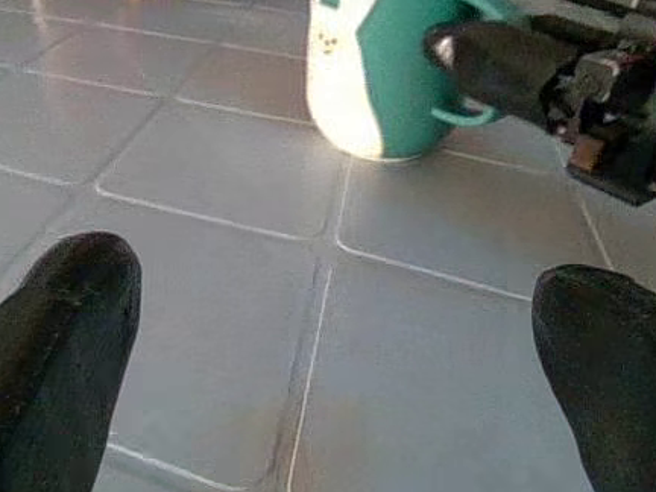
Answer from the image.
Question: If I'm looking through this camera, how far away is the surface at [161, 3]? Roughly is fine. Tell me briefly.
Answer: Looks like 512 mm.

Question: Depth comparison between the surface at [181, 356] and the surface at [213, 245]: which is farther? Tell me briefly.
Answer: The surface at [213, 245] is further away.

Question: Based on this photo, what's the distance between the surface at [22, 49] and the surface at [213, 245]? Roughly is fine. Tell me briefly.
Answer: Approximately 265 mm.

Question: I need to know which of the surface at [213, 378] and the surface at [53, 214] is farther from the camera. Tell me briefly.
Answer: The surface at [53, 214] is the more distant one.

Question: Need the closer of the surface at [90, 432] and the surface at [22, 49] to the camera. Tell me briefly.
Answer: the surface at [90, 432]

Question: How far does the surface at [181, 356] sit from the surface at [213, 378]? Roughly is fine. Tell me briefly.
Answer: Approximately 13 mm.

